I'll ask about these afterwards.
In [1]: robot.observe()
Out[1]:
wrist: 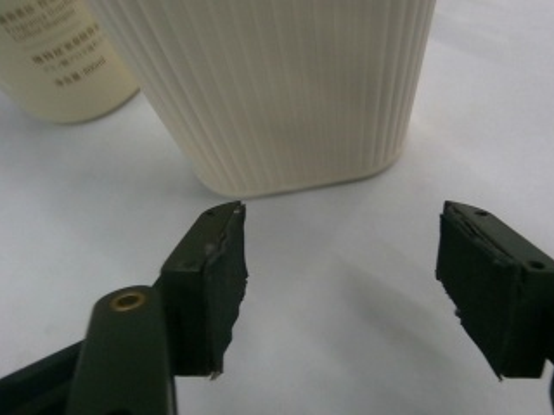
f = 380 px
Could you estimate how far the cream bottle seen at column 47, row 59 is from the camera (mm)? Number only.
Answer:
170
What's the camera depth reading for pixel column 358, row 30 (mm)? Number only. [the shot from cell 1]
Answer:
103
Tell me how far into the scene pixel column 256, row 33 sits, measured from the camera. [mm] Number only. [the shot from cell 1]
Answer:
102
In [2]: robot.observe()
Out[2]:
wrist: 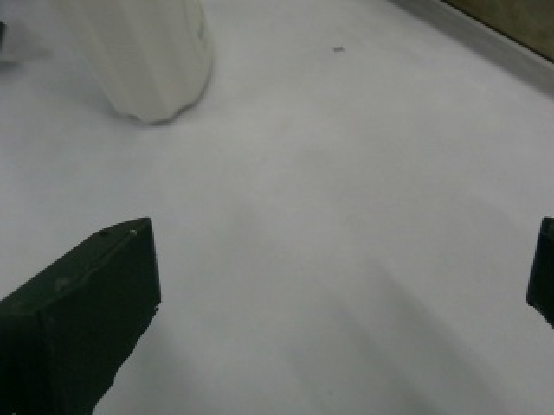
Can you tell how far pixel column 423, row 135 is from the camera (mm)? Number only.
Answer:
170
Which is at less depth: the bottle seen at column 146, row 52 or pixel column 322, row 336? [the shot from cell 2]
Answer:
pixel column 322, row 336
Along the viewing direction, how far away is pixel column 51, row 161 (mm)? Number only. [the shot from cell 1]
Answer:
196
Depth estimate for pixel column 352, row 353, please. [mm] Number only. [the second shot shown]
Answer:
126
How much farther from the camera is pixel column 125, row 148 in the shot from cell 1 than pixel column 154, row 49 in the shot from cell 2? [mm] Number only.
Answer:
33
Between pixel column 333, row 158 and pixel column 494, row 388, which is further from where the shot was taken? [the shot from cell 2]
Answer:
pixel column 333, row 158
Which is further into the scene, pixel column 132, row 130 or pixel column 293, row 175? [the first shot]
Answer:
pixel column 132, row 130
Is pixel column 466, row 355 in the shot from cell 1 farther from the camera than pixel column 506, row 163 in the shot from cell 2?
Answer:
No.
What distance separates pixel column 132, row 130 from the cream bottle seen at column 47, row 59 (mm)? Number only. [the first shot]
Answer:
45
